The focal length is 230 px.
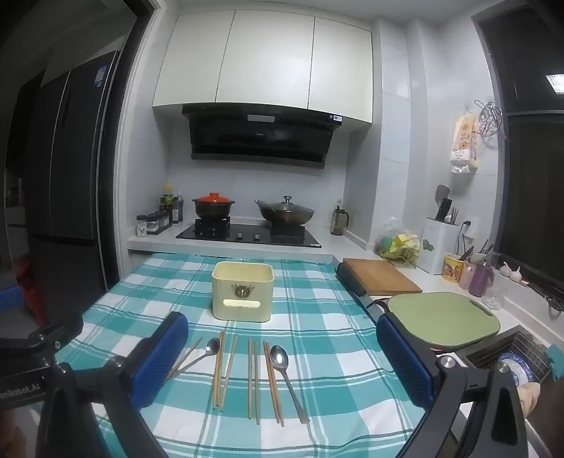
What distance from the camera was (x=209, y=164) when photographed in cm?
148.5

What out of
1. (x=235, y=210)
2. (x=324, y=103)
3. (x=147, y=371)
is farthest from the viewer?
(x=235, y=210)

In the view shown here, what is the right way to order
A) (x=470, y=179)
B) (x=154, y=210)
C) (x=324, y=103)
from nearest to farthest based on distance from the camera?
(x=470, y=179), (x=324, y=103), (x=154, y=210)

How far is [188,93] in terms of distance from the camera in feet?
3.358

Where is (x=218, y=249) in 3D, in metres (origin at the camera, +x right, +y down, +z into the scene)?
(-0.288, 0.091, 1.015)

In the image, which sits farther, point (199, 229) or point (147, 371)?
point (199, 229)

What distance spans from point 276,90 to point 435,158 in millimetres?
899

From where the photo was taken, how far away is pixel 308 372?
0.409 m

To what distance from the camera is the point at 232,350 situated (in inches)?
17.74

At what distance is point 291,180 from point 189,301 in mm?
1141

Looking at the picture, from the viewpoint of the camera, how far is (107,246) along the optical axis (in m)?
0.884

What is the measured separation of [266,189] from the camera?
156.0cm

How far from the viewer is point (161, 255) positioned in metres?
0.965

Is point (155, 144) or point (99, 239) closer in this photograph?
point (99, 239)

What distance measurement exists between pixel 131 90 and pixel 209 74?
44.6 centimetres

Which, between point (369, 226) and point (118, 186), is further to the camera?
point (369, 226)

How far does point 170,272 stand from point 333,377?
705 millimetres

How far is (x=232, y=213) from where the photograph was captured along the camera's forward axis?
1.572 m

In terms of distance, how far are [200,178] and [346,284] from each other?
1.185 metres

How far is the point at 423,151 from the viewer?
95.8 cm

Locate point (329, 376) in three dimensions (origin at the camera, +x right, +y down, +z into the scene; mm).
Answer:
(99, 304, 397)

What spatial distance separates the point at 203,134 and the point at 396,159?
112.7 centimetres

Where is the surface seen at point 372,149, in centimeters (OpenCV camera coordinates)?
(50.7, -45.8, 116.8)
